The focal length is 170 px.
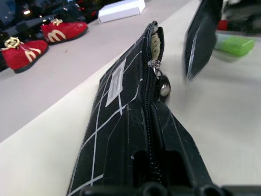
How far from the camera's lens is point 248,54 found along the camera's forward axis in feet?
0.74

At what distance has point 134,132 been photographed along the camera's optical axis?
6.6cm

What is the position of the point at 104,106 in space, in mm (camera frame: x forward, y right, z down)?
(160, -25, 8)

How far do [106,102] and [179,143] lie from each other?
106 mm

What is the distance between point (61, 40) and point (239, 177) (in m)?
0.65

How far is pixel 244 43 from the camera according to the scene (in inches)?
8.64

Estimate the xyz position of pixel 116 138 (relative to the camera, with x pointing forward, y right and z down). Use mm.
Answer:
(69, -6, 16)

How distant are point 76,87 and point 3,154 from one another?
0.491ft

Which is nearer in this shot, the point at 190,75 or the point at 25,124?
the point at 190,75

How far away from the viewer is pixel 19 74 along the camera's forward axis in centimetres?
50.5

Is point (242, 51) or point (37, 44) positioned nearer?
point (242, 51)

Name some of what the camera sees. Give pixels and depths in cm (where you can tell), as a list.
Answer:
- red marker (223, 24)
- highlighter (233, 44): 22.5 cm

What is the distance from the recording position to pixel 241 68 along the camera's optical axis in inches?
8.19

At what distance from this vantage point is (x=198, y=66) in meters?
0.13

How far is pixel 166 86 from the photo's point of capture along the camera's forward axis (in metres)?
0.12

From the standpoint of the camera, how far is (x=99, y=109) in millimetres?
168

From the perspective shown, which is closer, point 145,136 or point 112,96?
point 145,136

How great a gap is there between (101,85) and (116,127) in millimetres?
136
